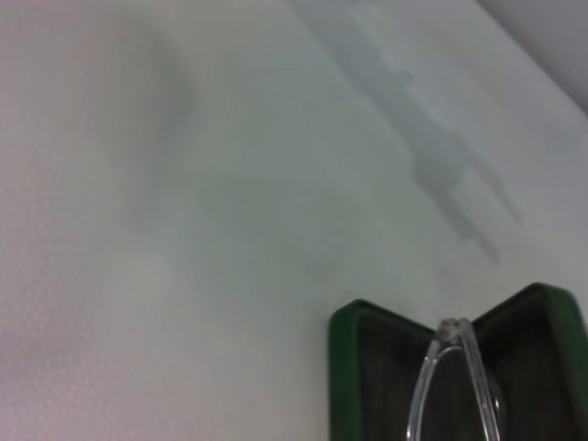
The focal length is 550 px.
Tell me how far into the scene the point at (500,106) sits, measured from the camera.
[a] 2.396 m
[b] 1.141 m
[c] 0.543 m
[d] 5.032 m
[c] 0.543 m

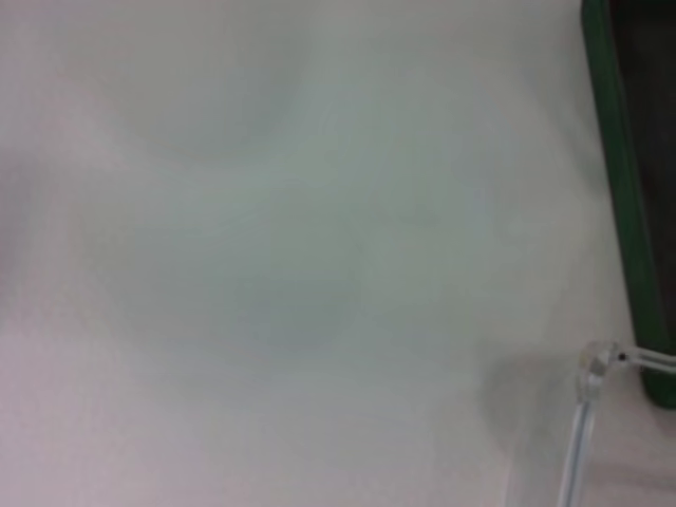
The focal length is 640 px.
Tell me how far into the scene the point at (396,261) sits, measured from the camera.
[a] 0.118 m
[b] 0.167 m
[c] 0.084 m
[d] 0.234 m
[d] 0.234 m

